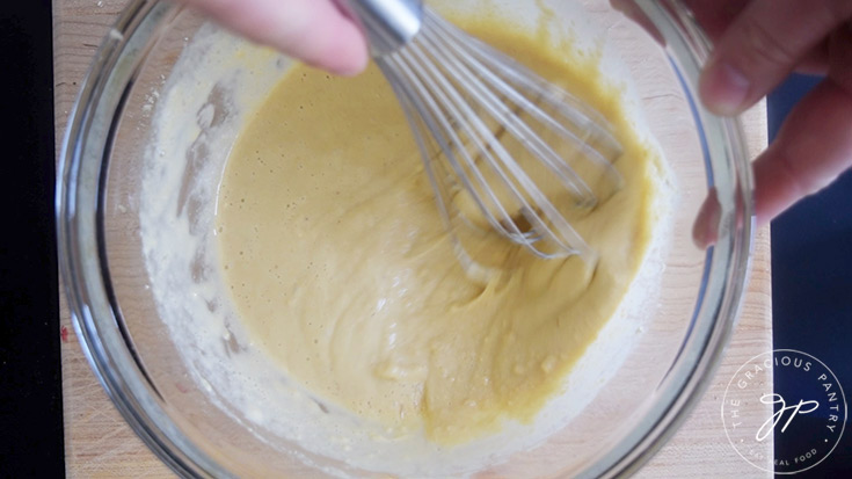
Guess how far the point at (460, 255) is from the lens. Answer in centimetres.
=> It's roughly 36.2cm from the lens.
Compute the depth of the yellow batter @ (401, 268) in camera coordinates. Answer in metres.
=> Close to 0.361m.
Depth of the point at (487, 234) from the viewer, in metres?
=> About 0.362m from the camera.
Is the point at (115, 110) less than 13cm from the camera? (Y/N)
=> N
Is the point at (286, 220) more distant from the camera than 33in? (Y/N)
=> N
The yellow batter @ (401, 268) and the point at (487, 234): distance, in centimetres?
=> Roughly 3.1cm.
